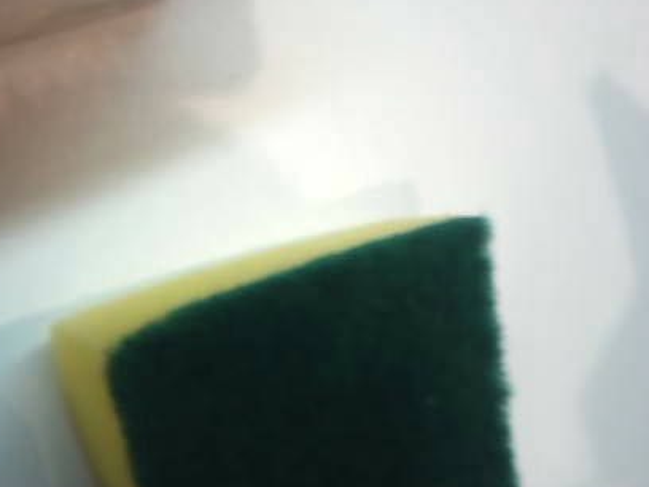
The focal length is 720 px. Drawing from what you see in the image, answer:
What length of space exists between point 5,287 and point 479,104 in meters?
0.109

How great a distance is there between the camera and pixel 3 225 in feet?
0.345

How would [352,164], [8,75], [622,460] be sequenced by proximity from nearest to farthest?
[8,75] → [352,164] → [622,460]

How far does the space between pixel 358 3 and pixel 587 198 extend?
8.4 centimetres

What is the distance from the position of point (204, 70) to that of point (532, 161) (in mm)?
89

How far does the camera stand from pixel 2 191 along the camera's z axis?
0.345 ft

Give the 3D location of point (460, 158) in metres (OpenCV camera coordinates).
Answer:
(0.030, -0.019, 0.163)

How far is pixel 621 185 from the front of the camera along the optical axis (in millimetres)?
200

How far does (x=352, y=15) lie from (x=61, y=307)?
0.079m

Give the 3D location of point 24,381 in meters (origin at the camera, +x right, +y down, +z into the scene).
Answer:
(-0.045, 0.021, 0.107)

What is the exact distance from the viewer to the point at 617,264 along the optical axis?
19.9 cm

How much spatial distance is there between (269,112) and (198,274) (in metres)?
0.033

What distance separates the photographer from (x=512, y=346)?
17.4 centimetres

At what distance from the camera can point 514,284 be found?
6.85 inches

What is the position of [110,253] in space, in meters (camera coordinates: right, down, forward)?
(-0.034, 0.002, 0.115)

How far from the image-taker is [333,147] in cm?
14.2

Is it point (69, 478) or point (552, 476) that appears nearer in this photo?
point (69, 478)

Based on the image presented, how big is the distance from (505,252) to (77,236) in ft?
0.331

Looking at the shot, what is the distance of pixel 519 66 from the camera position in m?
0.175

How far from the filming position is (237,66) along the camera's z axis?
5.08 inches

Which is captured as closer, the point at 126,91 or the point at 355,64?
the point at 126,91

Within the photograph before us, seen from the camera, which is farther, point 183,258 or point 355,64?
point 355,64

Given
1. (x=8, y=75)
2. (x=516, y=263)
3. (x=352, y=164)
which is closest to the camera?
(x=8, y=75)
